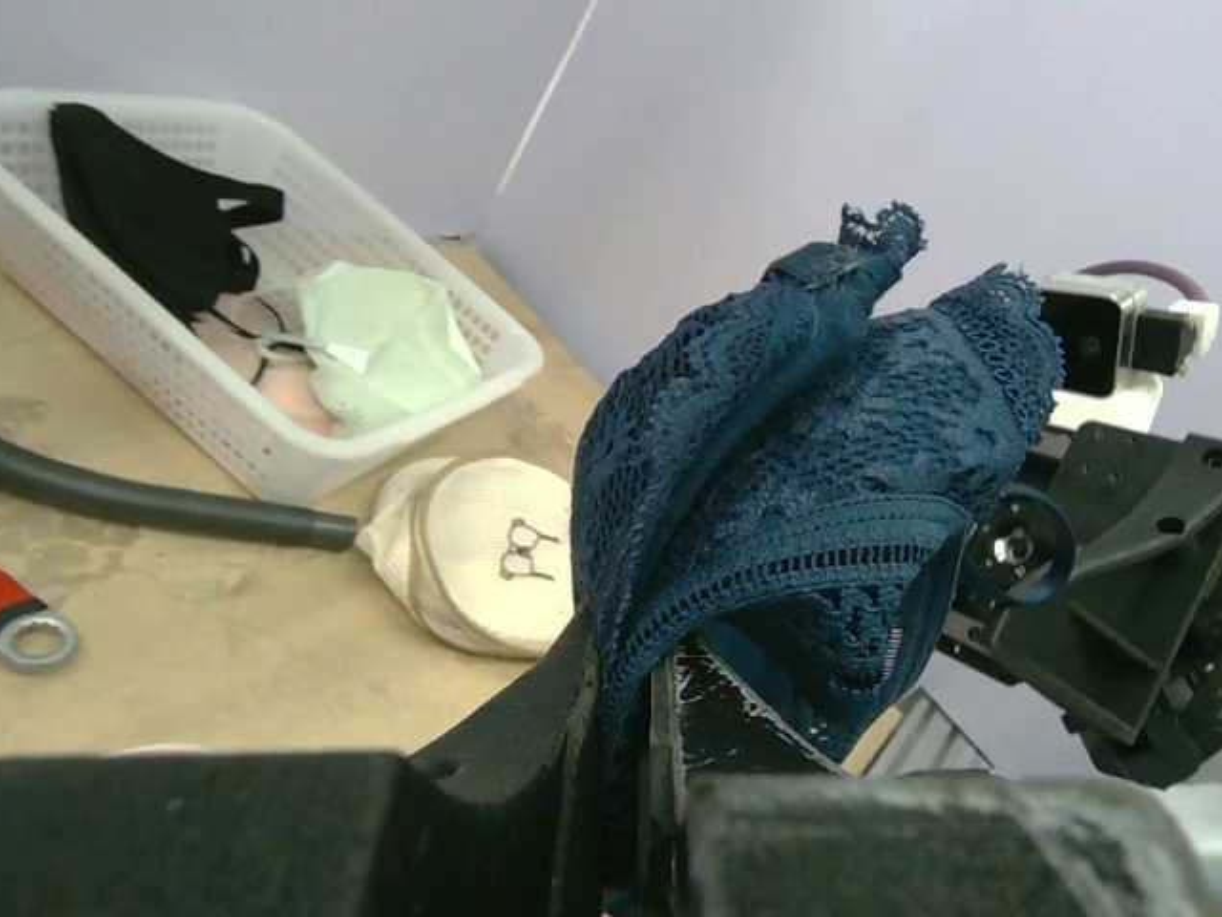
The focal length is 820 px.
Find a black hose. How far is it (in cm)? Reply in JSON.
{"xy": [109, 497], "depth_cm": 46.2}
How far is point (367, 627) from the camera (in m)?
0.519
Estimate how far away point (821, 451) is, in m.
0.120
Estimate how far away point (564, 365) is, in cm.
88.4
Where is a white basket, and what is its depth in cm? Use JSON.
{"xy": [289, 463], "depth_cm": 48.4}
